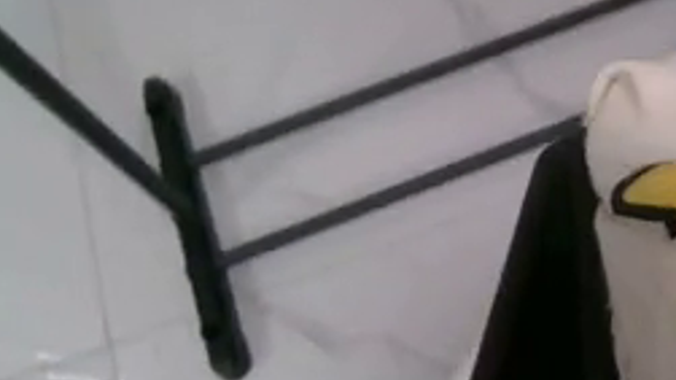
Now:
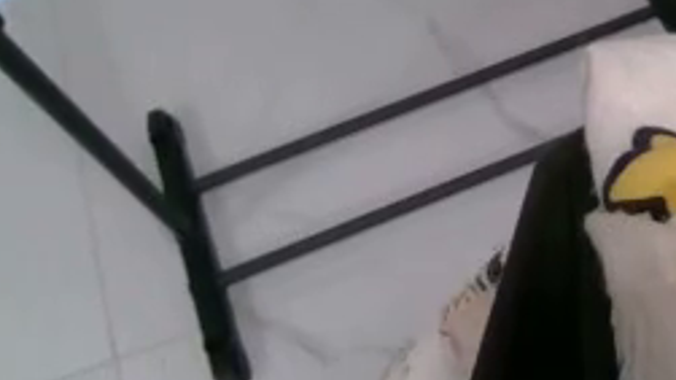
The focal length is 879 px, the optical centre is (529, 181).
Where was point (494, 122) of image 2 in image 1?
[511, 96]
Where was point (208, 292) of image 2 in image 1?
[207, 275]
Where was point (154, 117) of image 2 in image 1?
[151, 85]
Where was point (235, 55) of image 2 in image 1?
[239, 21]
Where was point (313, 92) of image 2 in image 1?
[321, 62]
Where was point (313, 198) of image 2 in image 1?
[320, 176]
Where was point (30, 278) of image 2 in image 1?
[23, 257]
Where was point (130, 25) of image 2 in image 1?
out of view
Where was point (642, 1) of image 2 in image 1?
out of view
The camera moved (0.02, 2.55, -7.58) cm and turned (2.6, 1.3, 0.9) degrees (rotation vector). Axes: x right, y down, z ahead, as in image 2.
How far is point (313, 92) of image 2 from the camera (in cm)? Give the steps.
Same point in image 1: (321, 62)
Lens distortion: small
With the camera's turn undone = (321, 62) rotated by (-2.6, -1.3, -0.9) degrees = (299, 105)
Parallax in x = 299 - 313 = -14 px
Pixels from centre = 299 - 529 = -230 px
Depth = (focal length · move right - pixels from centre · move ahead) / parallax = (879 · 0.02 - (-230) · (-7.58)) / (-14) = (17.58 - 1743.4) / (-14) = -1725.82 / (-14) = 123.3 cm
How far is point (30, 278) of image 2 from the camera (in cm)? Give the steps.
Same point in image 1: (23, 257)
Lens distortion: too large to triangulate
Depth ≈ 109.9 cm
